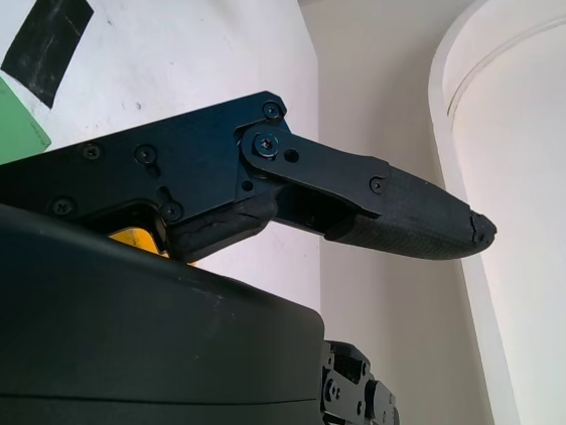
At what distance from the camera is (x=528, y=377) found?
0.630m

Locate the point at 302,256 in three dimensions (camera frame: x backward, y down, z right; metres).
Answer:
(-0.666, 0.074, 0.033)

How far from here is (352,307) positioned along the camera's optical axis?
730 mm

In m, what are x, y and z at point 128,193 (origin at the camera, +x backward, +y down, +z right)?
(-0.076, -0.004, -0.029)

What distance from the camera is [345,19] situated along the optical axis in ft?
3.500

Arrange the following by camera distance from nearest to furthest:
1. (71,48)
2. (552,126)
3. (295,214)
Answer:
1. (295,214)
2. (71,48)
3. (552,126)

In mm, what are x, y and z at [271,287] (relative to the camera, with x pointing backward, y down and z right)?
(-511, 97, -15)

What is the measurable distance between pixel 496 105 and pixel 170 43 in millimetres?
768

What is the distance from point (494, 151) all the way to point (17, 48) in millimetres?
839

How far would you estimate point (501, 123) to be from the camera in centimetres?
83.7

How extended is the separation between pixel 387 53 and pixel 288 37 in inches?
13.81

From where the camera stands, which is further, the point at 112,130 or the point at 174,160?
the point at 112,130

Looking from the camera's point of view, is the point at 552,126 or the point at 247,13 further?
the point at 552,126

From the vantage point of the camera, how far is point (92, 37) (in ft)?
0.881

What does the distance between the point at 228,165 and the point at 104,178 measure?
24 millimetres

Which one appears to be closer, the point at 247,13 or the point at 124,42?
the point at 124,42

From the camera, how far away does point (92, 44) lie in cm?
26.8

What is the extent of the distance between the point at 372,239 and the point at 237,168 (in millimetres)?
37

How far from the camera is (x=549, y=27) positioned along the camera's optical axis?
88.8cm

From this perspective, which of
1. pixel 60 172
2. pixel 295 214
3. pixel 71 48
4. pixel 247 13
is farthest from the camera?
pixel 247 13

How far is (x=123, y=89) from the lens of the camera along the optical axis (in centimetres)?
29.1

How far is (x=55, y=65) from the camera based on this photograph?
237 mm

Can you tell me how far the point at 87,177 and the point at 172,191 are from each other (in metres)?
0.016
